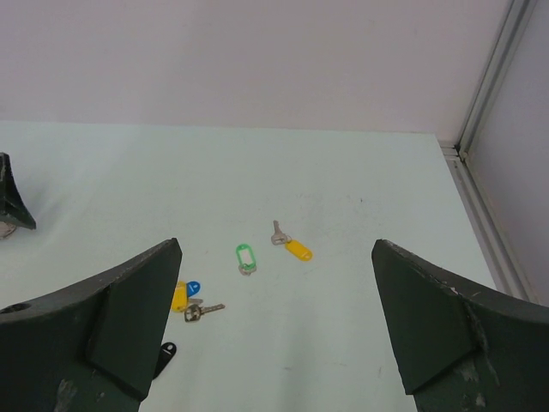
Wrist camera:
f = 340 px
Distance from the claw tips to the blue tag at (193, 287) is estimated at 350 millimetres.
